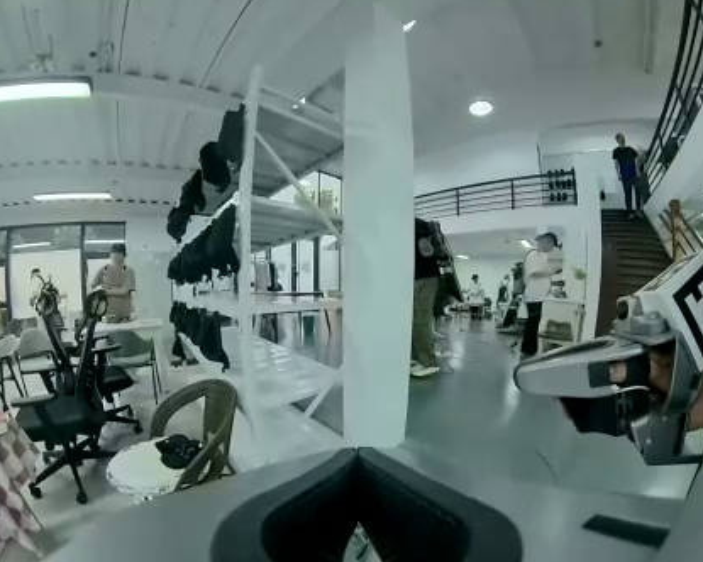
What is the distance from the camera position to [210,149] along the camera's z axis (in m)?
1.02

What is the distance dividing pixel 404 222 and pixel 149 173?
3.64 meters

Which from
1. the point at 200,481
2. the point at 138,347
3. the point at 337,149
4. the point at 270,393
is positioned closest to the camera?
the point at 200,481

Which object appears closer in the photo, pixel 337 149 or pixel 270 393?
pixel 270 393

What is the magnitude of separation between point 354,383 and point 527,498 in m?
0.91

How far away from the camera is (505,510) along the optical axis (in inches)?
25.26

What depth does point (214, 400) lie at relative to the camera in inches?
38.69

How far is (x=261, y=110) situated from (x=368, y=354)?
3.653ft

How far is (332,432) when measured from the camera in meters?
1.41

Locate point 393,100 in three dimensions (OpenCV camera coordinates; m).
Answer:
(0.195, -0.861, 1.117)

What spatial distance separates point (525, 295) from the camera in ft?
9.67

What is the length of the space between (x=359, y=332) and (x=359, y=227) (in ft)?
1.47

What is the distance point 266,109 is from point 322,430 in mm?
1724

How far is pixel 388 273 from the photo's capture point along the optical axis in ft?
3.48

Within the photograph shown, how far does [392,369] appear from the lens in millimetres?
1081

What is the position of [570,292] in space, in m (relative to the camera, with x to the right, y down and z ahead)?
(2.522, 0.029, 2.452)

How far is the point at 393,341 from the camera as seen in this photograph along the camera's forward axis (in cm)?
108.5

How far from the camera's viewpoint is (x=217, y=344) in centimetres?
103.1

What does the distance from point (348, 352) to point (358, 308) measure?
0.21 meters

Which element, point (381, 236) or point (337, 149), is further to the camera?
point (337, 149)

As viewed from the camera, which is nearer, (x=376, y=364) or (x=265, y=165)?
(x=376, y=364)

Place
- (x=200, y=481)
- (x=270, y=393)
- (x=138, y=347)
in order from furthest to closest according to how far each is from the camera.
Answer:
(x=138, y=347), (x=270, y=393), (x=200, y=481)

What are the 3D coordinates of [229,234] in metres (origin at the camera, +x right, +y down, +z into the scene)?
(-0.424, -0.173, 0.856)
